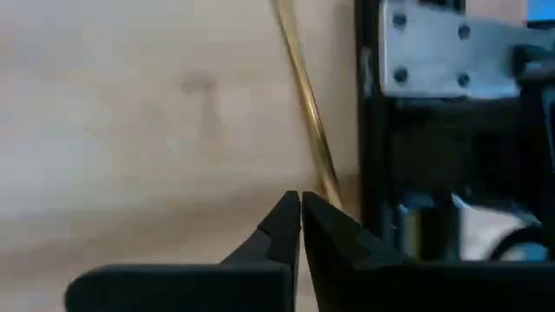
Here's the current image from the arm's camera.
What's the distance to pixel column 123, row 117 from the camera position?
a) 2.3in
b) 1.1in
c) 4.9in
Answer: c
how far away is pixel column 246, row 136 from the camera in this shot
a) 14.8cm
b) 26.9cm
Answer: a
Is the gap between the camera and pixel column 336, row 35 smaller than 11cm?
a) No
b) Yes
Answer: a
